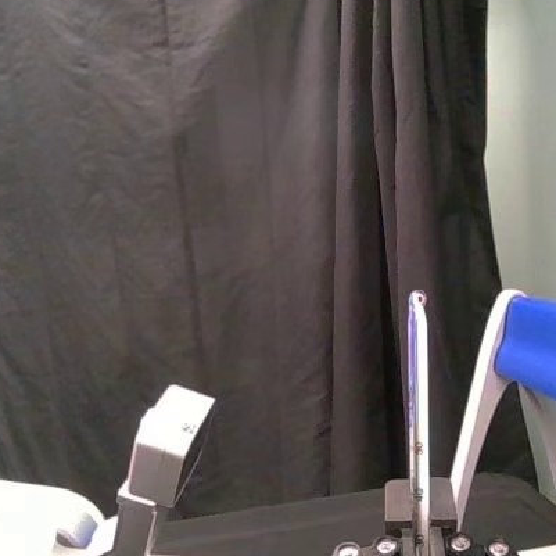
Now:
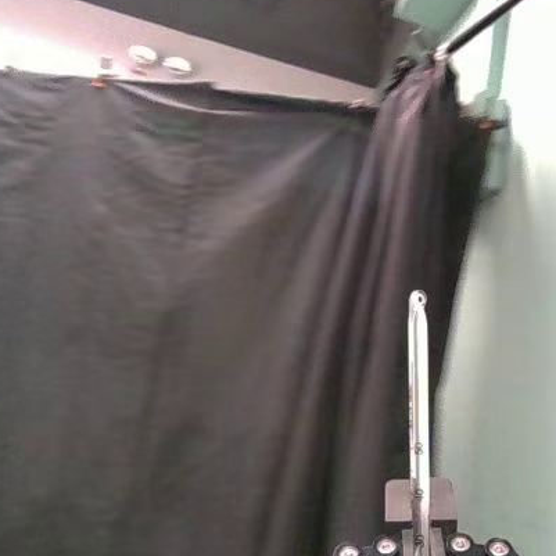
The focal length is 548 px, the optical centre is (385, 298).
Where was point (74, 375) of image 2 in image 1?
[107, 222]
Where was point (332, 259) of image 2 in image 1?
[334, 31]
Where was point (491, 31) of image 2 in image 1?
out of view
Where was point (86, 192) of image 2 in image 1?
[53, 25]
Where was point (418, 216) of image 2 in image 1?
out of view
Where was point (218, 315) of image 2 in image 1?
[229, 126]
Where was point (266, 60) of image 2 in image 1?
out of view
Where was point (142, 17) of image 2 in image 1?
out of view
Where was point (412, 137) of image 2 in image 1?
out of view
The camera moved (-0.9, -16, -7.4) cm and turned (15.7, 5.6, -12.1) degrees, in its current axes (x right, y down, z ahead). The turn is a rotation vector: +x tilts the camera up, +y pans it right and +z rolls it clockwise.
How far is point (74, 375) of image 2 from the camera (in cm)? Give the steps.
Same point in image 1: (107, 222)
Lens distortion: small
Without the rotation = (107, 222) rotated by (-15.7, -5.6, 12.1) degrees = (49, 307)
Shift in y = 307 - 375 = -68 px
Pixels from centre = 307 - 298 = 9 px
Depth = (focal length · move down - pixels from centre · move ahead) / shift = (548 · (-16) - 9 · (-7.4)) / (-68) = (-8768 - (-66.6)) / (-68) = -8701.4 / (-68) = 128.0 cm
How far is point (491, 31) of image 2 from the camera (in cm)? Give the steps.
Same point in image 1: out of view, so can't triangulate
Depth by eye ≈ 155.3 cm
